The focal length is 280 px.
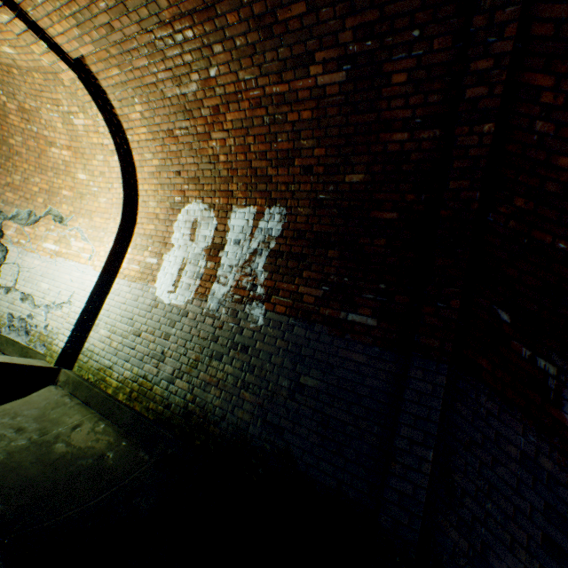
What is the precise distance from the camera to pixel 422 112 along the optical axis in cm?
257

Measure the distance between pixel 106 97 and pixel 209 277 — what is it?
321 cm

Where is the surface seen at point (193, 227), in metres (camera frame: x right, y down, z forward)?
(-1.36, -0.85, 4.27)

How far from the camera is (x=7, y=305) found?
5.33 m

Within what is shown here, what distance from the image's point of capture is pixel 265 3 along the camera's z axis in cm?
259

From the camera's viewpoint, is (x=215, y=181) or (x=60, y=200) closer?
(x=215, y=181)

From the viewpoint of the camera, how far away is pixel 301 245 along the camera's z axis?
339 centimetres

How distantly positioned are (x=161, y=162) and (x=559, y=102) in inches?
182

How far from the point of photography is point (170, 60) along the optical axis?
11.2ft

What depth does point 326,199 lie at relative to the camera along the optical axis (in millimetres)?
3250

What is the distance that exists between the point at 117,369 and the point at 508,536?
4455 mm

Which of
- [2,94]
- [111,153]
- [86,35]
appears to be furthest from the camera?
[2,94]

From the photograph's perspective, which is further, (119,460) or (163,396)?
(163,396)

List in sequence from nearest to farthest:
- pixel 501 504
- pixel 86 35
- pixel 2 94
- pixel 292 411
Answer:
pixel 501 504, pixel 292 411, pixel 86 35, pixel 2 94

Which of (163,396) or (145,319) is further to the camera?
(145,319)

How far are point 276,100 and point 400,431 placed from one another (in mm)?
3475

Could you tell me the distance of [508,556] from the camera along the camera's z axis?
1.93m

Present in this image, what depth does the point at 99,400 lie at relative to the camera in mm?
3809

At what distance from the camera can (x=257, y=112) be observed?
332 cm

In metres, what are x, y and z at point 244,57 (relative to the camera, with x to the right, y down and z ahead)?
(-0.42, -2.41, 3.02)

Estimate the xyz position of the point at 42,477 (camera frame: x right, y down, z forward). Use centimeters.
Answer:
(-225, 181, 264)

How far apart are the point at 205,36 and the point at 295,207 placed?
2.01 meters

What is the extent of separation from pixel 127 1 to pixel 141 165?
217 centimetres
